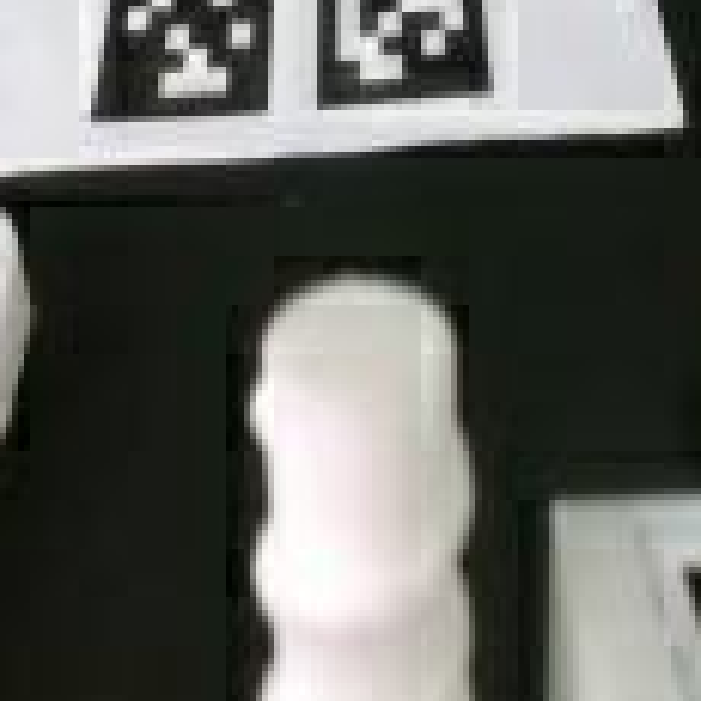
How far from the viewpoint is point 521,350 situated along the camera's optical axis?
0.723ft

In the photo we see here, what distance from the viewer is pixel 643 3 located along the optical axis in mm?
273

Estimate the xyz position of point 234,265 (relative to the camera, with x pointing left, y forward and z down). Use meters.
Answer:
(0.028, 0.236, -0.012)

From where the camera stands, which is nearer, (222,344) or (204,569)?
(204,569)

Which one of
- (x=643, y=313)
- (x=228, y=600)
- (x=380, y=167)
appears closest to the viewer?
(x=228, y=600)

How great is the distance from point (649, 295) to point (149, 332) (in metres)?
0.12

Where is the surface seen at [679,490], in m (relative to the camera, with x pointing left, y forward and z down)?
(-0.070, 0.202, 0.017)

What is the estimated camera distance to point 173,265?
0.24 metres

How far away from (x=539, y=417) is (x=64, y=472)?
0.342 feet

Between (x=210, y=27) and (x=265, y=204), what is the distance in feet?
0.16

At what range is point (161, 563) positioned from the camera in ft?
0.66

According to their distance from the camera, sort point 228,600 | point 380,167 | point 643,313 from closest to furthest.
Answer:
point 228,600 < point 643,313 < point 380,167

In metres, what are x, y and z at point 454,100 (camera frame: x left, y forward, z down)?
(-0.028, 0.258, -0.038)

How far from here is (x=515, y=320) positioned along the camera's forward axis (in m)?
0.22

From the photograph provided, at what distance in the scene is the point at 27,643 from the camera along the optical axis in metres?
0.19

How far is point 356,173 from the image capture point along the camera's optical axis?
0.25 meters

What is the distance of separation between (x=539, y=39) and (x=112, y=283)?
0.12 metres

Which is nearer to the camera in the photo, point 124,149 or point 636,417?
point 636,417

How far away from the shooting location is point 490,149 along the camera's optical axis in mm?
250

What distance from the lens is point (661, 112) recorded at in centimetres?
25.3

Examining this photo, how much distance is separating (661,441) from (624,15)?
9.1 cm

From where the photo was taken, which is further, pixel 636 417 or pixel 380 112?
pixel 380 112
